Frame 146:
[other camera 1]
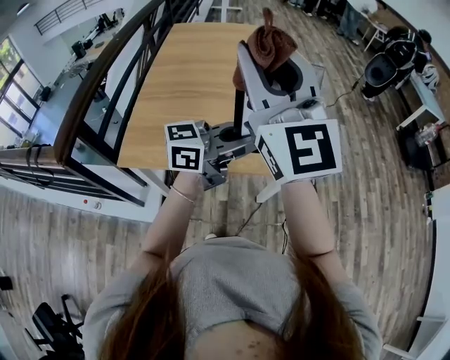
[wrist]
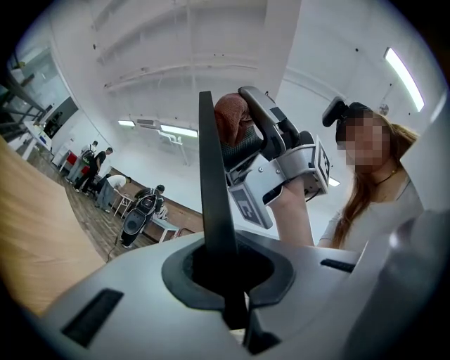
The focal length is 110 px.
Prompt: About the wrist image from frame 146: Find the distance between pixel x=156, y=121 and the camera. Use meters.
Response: 2.63 m

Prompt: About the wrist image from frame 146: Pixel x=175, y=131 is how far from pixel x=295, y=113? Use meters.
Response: 3.02 m

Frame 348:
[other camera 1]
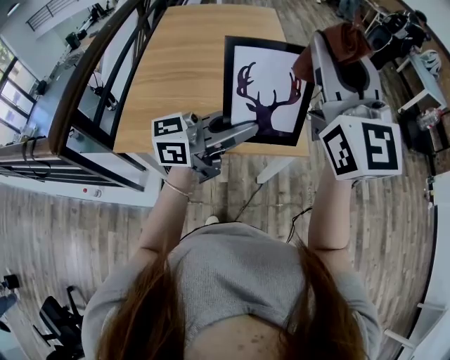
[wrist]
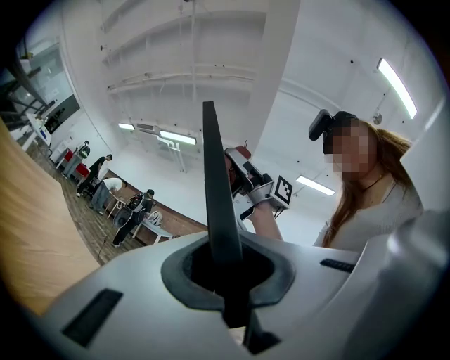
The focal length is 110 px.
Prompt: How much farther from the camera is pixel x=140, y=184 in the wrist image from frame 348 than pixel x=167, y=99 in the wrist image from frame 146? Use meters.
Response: 1.14 m

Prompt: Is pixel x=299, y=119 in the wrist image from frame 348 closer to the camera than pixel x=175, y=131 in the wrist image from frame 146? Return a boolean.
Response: true

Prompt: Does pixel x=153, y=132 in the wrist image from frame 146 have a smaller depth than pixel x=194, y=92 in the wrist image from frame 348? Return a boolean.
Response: false

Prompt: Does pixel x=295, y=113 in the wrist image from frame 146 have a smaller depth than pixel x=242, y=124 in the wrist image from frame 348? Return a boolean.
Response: true

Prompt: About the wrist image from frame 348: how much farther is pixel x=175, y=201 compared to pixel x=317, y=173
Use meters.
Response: 0.84 m

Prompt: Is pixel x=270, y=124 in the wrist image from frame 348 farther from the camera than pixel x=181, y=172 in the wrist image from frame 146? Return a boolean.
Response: false

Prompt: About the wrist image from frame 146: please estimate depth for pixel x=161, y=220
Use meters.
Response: 2.87 m

